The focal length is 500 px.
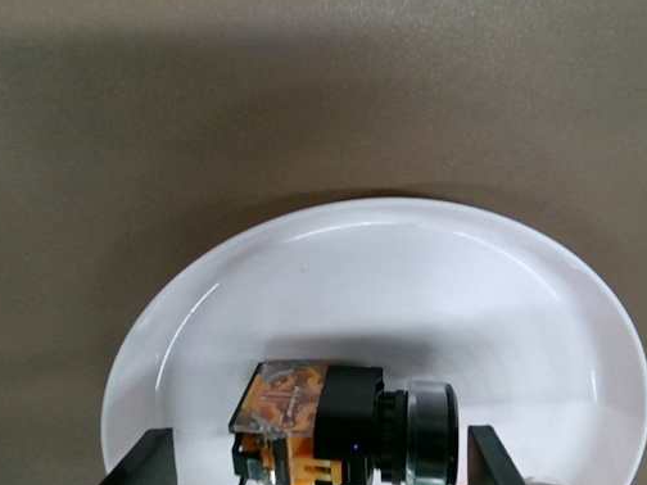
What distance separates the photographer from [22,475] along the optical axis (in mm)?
193

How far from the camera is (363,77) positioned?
0.141 metres

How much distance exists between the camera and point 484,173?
0.494 ft

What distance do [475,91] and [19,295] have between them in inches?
6.18

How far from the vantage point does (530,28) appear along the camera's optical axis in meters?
0.136

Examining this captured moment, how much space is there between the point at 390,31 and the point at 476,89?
30 mm

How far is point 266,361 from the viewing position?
0.173m

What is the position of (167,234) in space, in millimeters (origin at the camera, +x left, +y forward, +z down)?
(49, 159, -3)

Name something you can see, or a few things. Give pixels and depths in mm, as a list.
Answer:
- orange switch (344,445): 143 mm
- pink plate (363,279): 160 mm

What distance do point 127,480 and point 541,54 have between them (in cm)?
15.7

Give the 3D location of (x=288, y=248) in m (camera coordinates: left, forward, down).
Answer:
(0.011, 0.155, 0.002)

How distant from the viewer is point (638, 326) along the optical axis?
0.170 meters

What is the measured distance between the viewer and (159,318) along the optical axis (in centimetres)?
15.6

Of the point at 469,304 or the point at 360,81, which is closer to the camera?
the point at 360,81

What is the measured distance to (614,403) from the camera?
0.554ft

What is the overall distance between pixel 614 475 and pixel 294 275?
0.139 m
